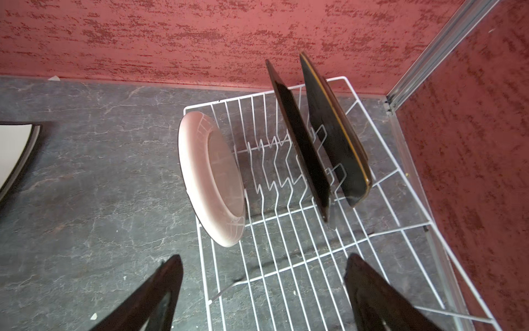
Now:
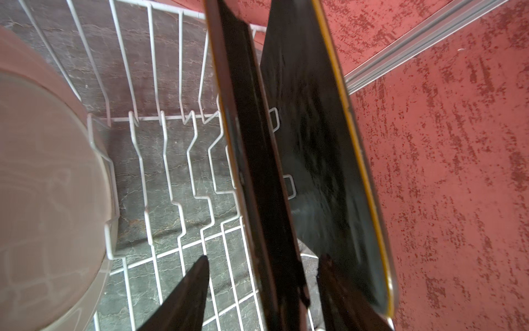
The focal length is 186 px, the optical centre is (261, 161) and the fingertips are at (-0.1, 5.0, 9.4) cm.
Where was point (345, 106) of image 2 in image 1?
[334, 111]
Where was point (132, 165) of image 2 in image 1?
[247, 175]
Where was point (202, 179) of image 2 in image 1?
[284, 179]
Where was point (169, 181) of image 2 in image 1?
[267, 181]
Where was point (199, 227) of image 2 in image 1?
[286, 208]
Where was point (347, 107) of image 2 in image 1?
[334, 110]
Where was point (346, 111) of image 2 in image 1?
[335, 112]
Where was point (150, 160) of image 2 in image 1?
[255, 172]
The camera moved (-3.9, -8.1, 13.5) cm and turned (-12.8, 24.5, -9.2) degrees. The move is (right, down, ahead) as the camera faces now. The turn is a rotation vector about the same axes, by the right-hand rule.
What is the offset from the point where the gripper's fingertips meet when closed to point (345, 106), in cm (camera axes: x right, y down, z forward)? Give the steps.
Match in image 1: (334, 111)
Lens distortion: small
Corrected for the turn = (334, 111) rotated by (12.8, -24.5, 9.2) degrees = (264, 75)
Shift in x = 264 - 345 = -81 px
Pixels from centre = 264 - 261 = 3 px
Depth = (focal length * move right - pixels from centre * move ahead) / shift = (186 * (-3.9) - 3 * 13.5) / (-81) = (-725.4 - 40.5) / (-81) = -765.9 / (-81) = 9.5 cm
Right of the camera: about 4.3 cm
Down from the camera: about -2.6 cm
From the fingertips = (right, down, depth) - fingertips = (4.3, -2.6, 9.5) - (-0.1, 5.0, 9.4) = (4.4, -7.6, 0.1) cm
Between the fingers? no
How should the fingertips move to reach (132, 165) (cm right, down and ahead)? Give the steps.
Match in image 1: (247, 175)
Lens distortion: small
Corrected for the turn = (247, 175) rotated by (12.8, -24.5, 9.2) degrees = (159, 122)
Shift in y = 122 - 165 = -43 px
Pixels from centre = 122 - 161 = -39 px
Depth = (focal length * move down - pixels from centre * move ahead) / shift = (186 * (-8.1) - (-39) * 13.5) / (-43) = (-1506.6 - (-526.5)) / (-43) = -980.1 / (-43) = 22.8 cm
Right of the camera = (x - centre x) * depth / focal length = (132 - 261) * 22.8 / 186 = -15.8 cm
Down from the camera = (y - centre y) * depth / focal length = (165 - 161) * 22.8 / 186 = 0.5 cm
From the fingertips = (right, down, depth) - fingertips = (-15.8, 0.5, 22.8) - (-0.1, 5.0, 9.4) = (-15.7, -4.5, 13.4) cm
Between the fingers? no
